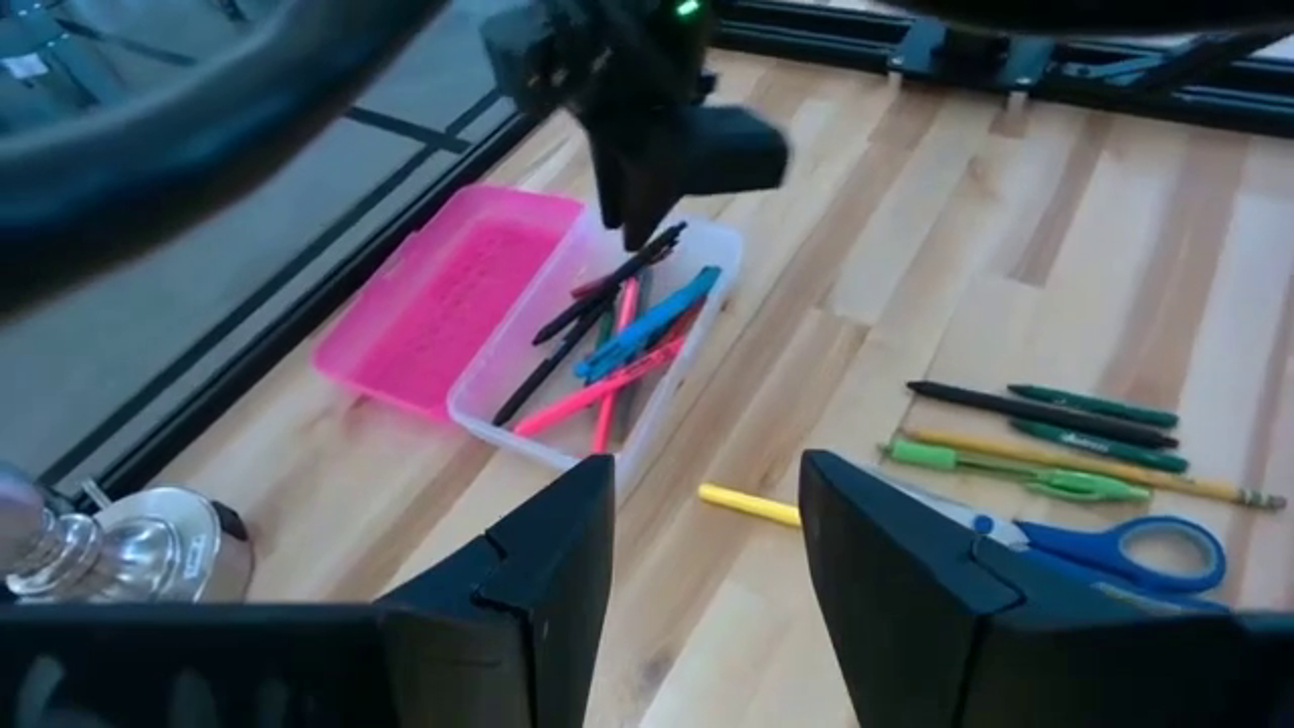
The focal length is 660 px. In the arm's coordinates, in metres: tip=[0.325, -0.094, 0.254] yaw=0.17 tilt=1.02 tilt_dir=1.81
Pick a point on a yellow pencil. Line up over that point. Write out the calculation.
Yellow pencil: pixel (1210, 488)
Spot straight below the gripper: below the picture
Gap right in the picture ≈ 0.263 m
Gap up in the picture ≈ 0.113 m
Picture right, in the arm's axes = (cos(yaw), sin(yaw)) = (cos(0.17), sin(0.17)) = (0.986, 0.169)
Picture up, in the arm's axes = (-sin(yaw), cos(yaw)) = (-0.169, 0.986)
Move = gap right * picture right + gap up * picture up = 0.263 * (0.986, 0.169) + 0.113 * (-0.169, 0.986) = (0.240, 0.156) m
New position = tip + move = (0.325, -0.094) + (0.240, 0.156) = (0.565, 0.062) m
Length of the move = sqrt(0.240^2 + 0.156^2) = 0.286 m
Lined up before the move (within 0.02 m)? 0.286 >= 0.02, so no
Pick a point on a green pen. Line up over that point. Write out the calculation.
Green pen: pixel (1121, 411)
Spot straight below the gripper: below the picture
Gap right in the picture ≈ 0.239 m
Gap up in the picture ≈ 0.165 m
Picture right, in the arm's axes = (cos(yaw), sin(yaw)) = (cos(0.17), sin(0.17)) = (0.986, 0.169)
Picture up, in the arm's axes = (-sin(yaw), cos(yaw)) = (-0.169, 0.986)
Move = gap right * picture right + gap up * picture up = 0.239 * (0.986, 0.169) + 0.165 * (-0.169, 0.986) = (0.208, 0.203) m
New position = tip + move = (0.325, -0.094) + (0.208, 0.203) = (0.533, 0.109) m
Length of the move = sqrt(0.208^2 + 0.203^2) = 0.291 m
Lined up before the move (within 0.02 m)? 0.291 >= 0.02, so no
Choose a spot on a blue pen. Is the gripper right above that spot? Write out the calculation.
Blue pen: pixel (613, 354)
Spot straight below the gripper: below the picture
Gap right in the picture ≈ -0.065 m
Gap up in the picture ≈ 0.232 m
Picture right, in the arm's axes = (cos(yaw), sin(yaw)) = (cos(0.17), sin(0.17)) = (0.986, 0.169)
Picture up, in the arm's axes = (-sin(yaw), cos(yaw)) = (-0.169, 0.986)
Move = gap right * picture right + gap up * picture up = -0.065 * (0.986, 0.169) + 0.232 * (-0.169, 0.986) = (-0.103, 0.218) m
New position = tip + move = (0.325, -0.094) + (-0.103, 0.218) = (0.222, 0.124) m
Length of the move = sqrt((-0.103)^2 + 0.218^2) = 0.241 m
Lined up (within 0.02 m)? 0.241 >= 0.02, so no
